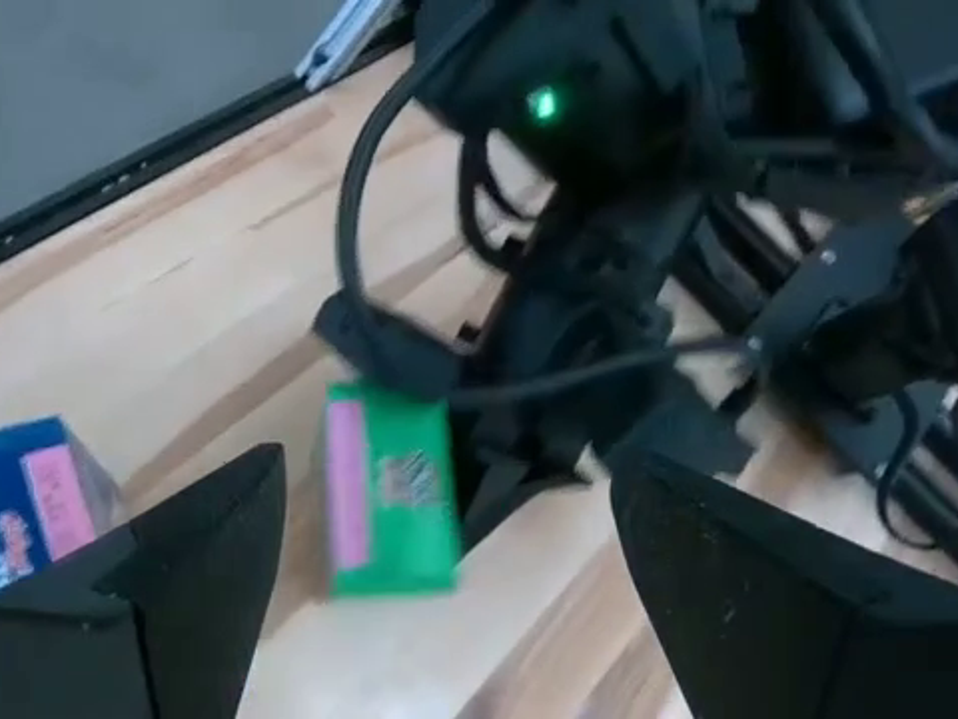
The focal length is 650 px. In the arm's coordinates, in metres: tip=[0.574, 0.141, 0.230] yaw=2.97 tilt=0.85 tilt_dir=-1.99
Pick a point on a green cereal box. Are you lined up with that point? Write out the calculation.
Green cereal box: pixel (394, 492)
Where the gripper would land if lowered vertically: (339, 561)
Error right in the picture ≈ 0.016 m
Error up in the picture ≈ 0.021 m
Picture right, in the arm's axes = (cos(yaw), sin(yaw)) = (cos(2.97), sin(2.97)) = (-0.985, 0.171)
Picture up, in the arm's axes = (-sin(yaw), cos(yaw)) = (-0.171, -0.985)
Move = error right · picture right + error up · picture up = 0.016 · (-0.985, 0.171) + 0.021 · (-0.171, -0.985) = (-0.019, -0.018) m
Target = tip + move = (0.574, 0.141) + (-0.019, -0.018) = (0.555, 0.123) m
Length of the move = √((-0.019)² + (-0.018)²) = 0.026 m
Lined up (within 0.02 m)? 0.026 ≥ 0.02, so no
